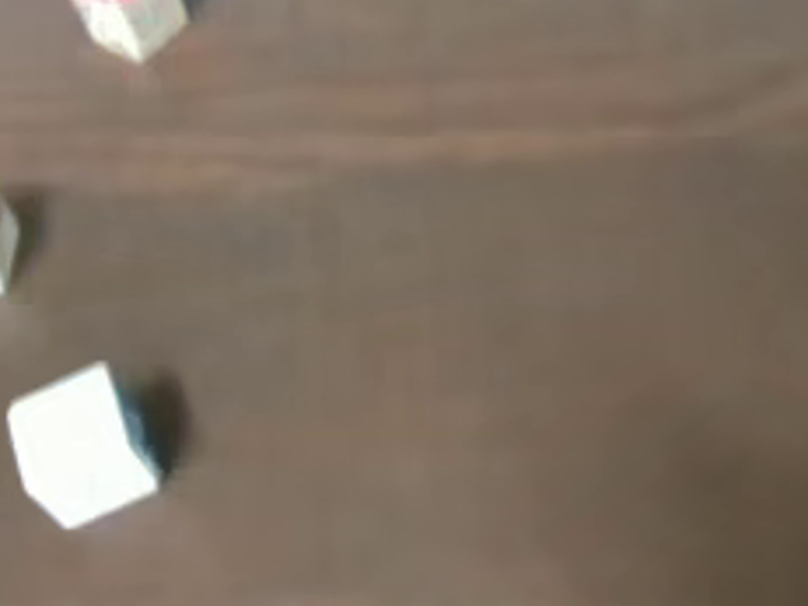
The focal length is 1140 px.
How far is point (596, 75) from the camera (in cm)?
41.9
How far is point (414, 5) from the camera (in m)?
0.451
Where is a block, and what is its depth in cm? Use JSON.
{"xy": [75, 422], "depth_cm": 32.6}
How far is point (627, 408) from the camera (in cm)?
34.1
